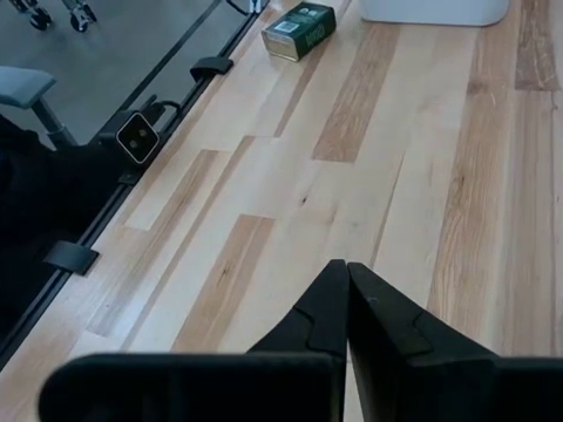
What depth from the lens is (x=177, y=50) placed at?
2.48 metres

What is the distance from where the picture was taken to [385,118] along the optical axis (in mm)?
381

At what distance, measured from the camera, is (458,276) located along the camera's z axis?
264 millimetres

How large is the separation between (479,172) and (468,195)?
0.03 meters

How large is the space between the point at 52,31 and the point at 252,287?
382.1 cm

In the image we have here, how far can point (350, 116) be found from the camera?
39.7cm

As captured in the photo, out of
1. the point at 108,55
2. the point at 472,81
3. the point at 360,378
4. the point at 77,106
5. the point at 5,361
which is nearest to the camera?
the point at 360,378

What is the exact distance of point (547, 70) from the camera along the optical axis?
0.36 metres

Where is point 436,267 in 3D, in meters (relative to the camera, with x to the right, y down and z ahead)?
(0.115, 0.042, 0.273)

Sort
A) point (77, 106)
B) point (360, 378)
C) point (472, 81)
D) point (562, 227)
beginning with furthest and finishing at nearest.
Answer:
point (77, 106) → point (472, 81) → point (562, 227) → point (360, 378)

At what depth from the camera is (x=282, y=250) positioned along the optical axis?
0.32 m

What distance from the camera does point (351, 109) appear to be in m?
0.40

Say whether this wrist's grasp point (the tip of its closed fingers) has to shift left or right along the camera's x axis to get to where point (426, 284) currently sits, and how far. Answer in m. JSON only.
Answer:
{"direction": "right", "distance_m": 0.085}

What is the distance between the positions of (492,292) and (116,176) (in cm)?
42.5

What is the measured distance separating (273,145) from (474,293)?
241 mm

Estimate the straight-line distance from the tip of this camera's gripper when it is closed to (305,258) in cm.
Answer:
20.3

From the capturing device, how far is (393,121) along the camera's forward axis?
375 mm

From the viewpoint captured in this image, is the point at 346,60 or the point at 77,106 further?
the point at 77,106

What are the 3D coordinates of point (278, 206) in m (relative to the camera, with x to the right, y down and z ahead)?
(-0.002, -0.004, 0.351)

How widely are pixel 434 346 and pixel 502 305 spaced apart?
226 mm

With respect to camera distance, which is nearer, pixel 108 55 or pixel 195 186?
pixel 195 186

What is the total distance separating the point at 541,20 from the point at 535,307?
0.35 metres

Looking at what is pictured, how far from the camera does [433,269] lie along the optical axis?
10.73 inches

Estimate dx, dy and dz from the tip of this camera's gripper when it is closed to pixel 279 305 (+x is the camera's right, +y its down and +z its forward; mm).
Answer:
(-20, 53, 184)

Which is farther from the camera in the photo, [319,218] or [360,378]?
[319,218]

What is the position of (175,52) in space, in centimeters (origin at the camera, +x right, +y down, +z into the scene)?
(-66.4, -100.2, 246.5)

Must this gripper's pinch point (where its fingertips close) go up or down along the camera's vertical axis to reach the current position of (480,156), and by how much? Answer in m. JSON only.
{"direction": "up", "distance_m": 0.067}
